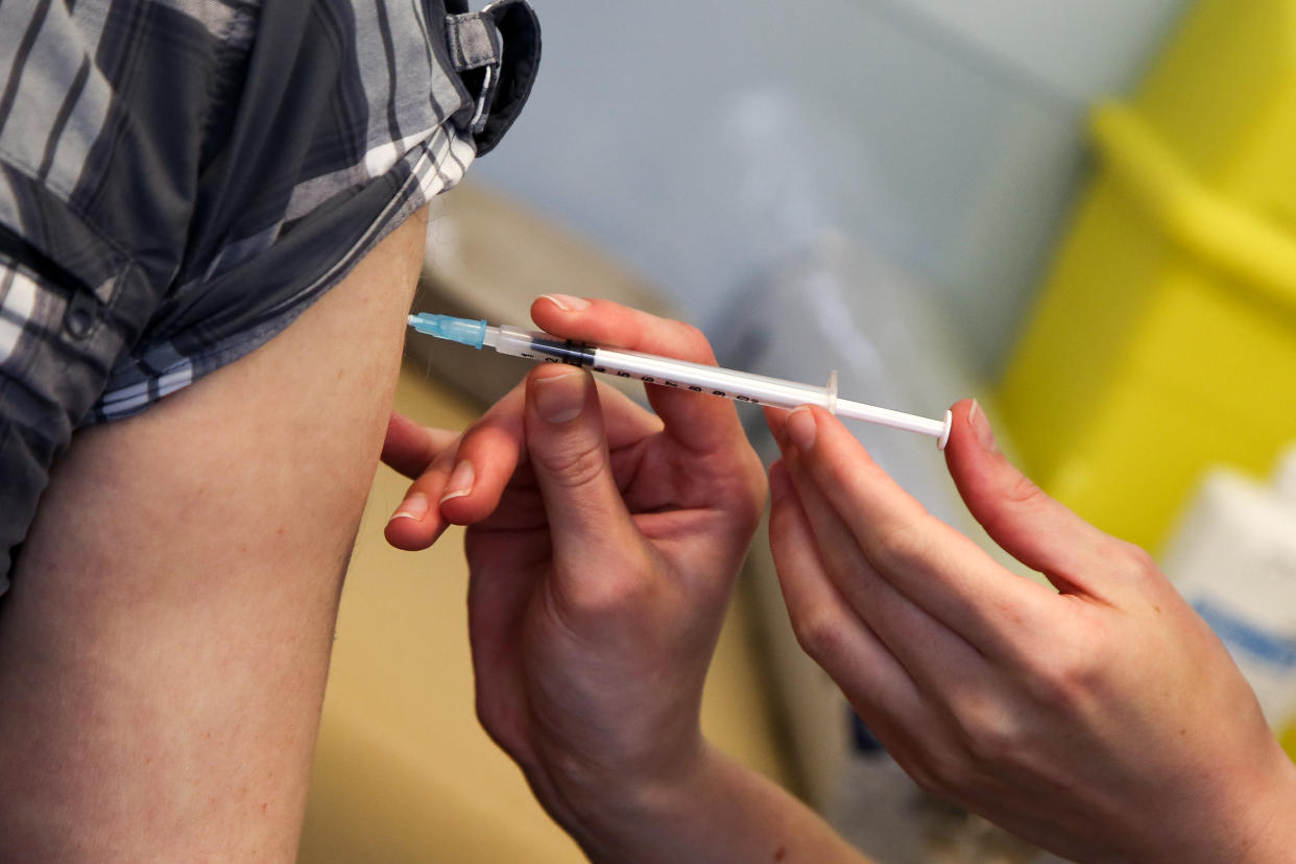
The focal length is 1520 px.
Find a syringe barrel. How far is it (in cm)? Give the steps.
Position in the image: (708, 380)
Opposite edges: (594, 359), (828, 401)
Size in pixels = √((828 - 594)² + (401 - 359)²) = 238 px
Real size ≈ 5.8 cm
Depth = focal length · real size / size in pixels = 1520 · 5.8 / 238 = 37.0 cm
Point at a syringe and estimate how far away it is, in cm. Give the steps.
Position in the image: (670, 370)
Opposite edges: (410, 320), (946, 429)
Size in pixels = √((946 - 410)² + (429 - 320)²) = 547 px
Real size ≈ 13.6 cm
Depth = focal length · real size / size in pixels = 1520 · 13.6 / 547 = 37.8 cm
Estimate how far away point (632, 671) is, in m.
0.41
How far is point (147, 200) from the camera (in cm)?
28.4
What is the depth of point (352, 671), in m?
0.51
